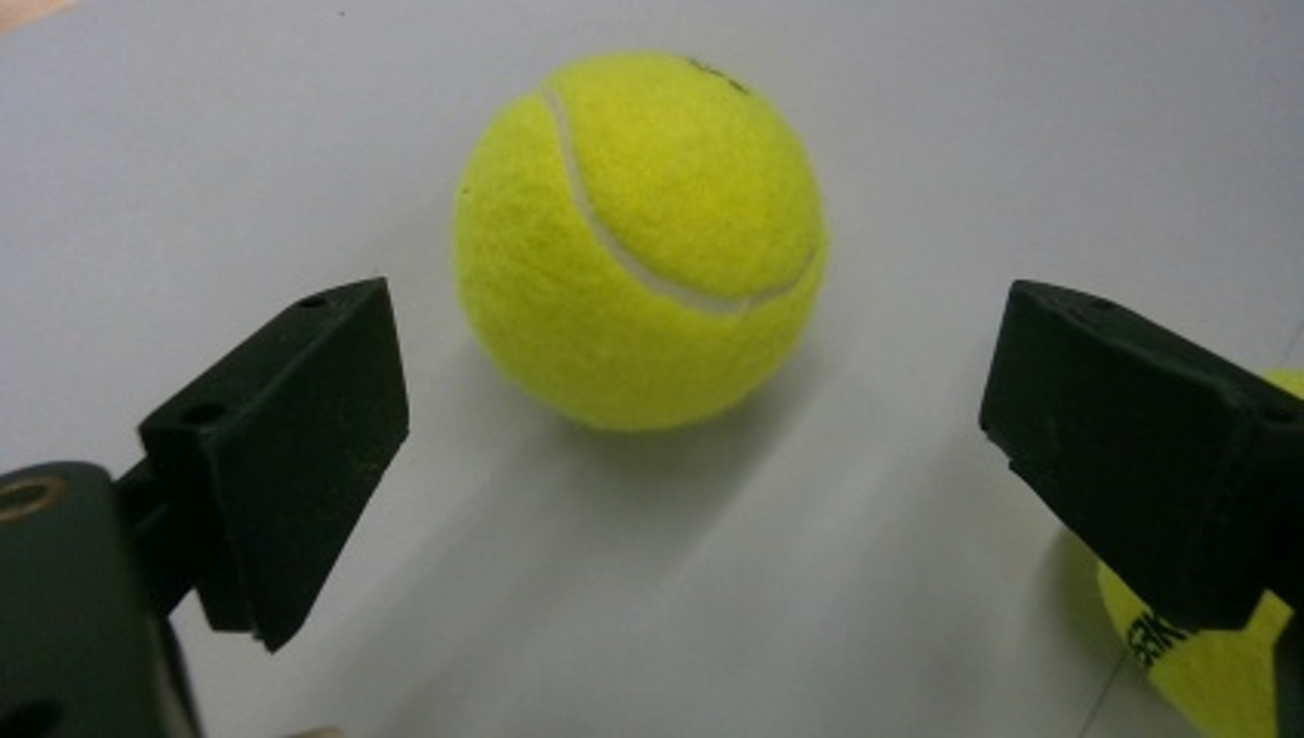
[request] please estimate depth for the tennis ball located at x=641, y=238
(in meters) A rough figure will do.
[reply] Depth: 0.09m.
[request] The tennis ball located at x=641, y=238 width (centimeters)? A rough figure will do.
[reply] Probably around 6cm.
